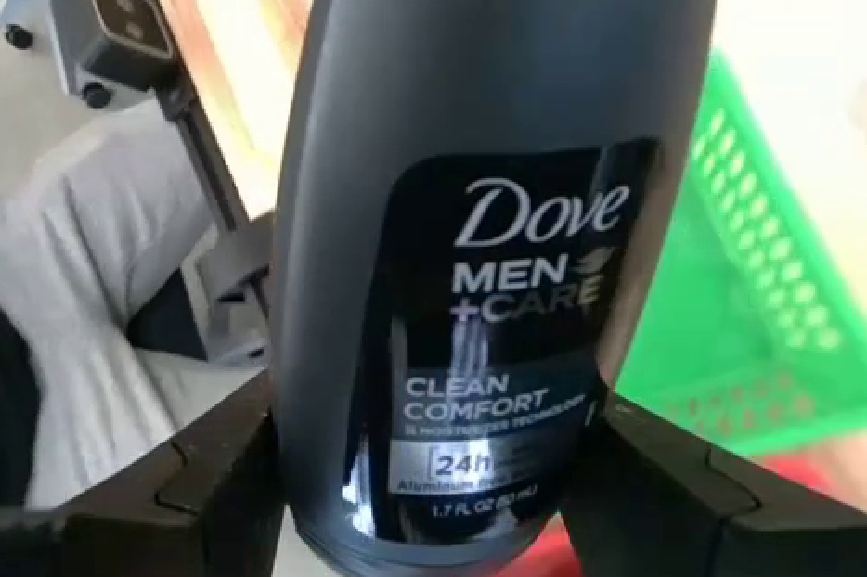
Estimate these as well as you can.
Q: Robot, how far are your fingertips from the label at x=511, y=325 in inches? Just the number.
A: 1.8
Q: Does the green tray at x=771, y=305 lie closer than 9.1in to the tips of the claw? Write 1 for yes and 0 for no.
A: 1
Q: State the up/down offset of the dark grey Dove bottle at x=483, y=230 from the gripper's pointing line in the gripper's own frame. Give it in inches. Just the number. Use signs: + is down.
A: -1.6
